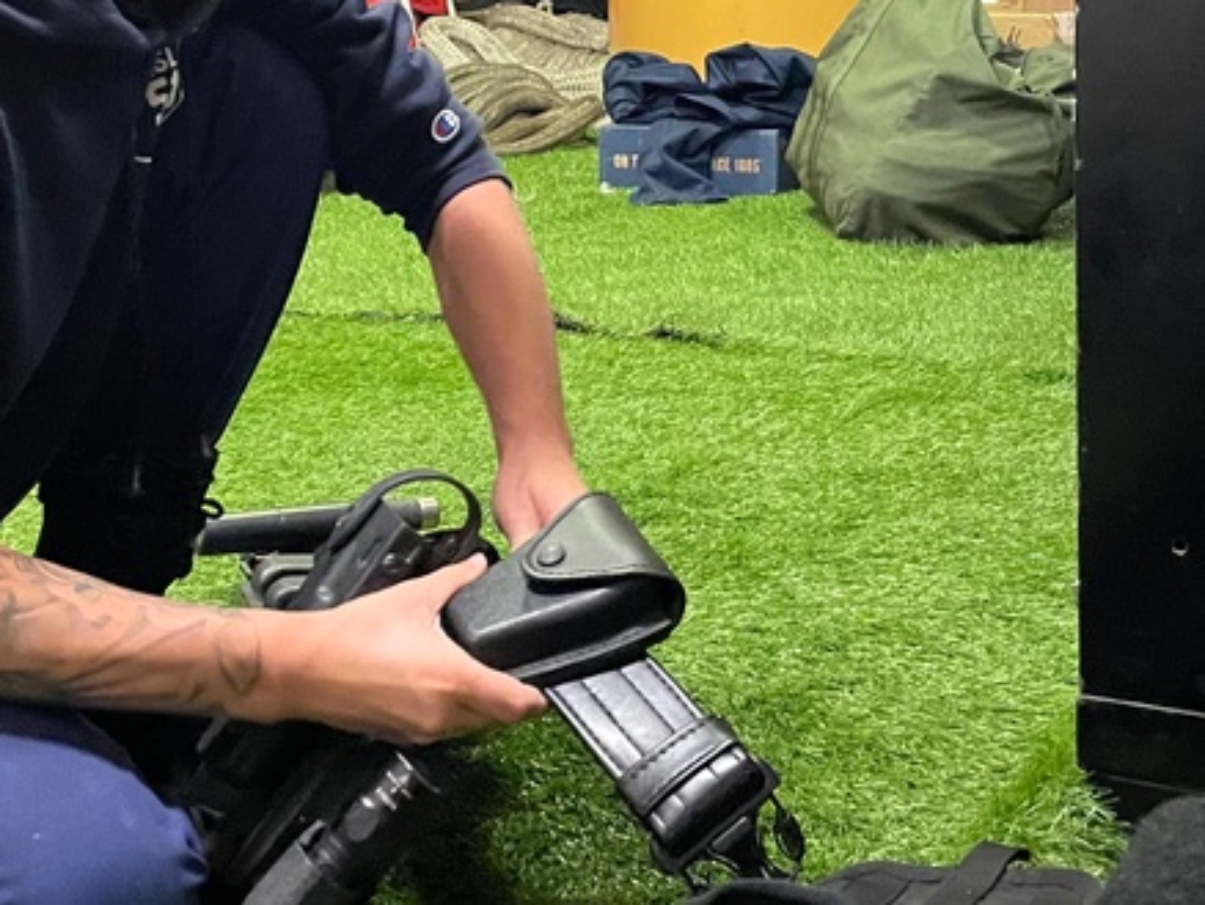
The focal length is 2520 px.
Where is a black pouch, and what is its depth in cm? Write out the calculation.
Location: (568, 598)
Edge pixels: (455, 642), (664, 565)
Apparent size = √((664 - 455)² + (642 - 565)²) = 223 px
True size ≈ 14.6 cm
Depth = focal length × true size / apparent size = 2520 × 14.6 / 223 = 165.0 cm
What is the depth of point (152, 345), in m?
1.944
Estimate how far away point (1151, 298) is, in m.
1.893
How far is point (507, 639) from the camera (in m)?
1.637
